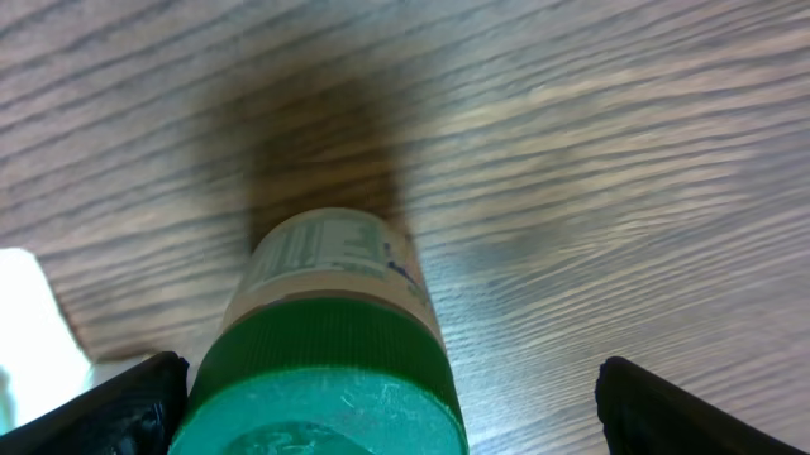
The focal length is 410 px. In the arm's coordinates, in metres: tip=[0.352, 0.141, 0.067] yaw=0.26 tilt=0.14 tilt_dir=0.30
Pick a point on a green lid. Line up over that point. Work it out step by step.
Green lid: pixel (324, 378)
Where the gripper would land: (400, 376)
Gap right in the image ≈ -0.016 m
Gap up in the image ≈ 0.016 m
Image right, in the arm's axes = (cos(yaw), sin(yaw)) = (cos(0.26), sin(0.26)) = (0.966, 0.257)
Image up, in the arm's axes = (-sin(yaw), cos(yaw)) = (-0.257, 0.966)
Move = gap right × image right + gap up × image up = -0.016 × (0.966, 0.257) + 0.016 × (-0.257, 0.966) = (-0.020, 0.011) m
New position = tip + move = (0.352, 0.141) + (-0.020, 0.011) = (0.332, 0.152) m
Length of the move = √((-0.020)² + 0.011²) = 0.023 m
Lined up to begin with (within 0.02 m)? 0.023 ≥ 0.02, so no
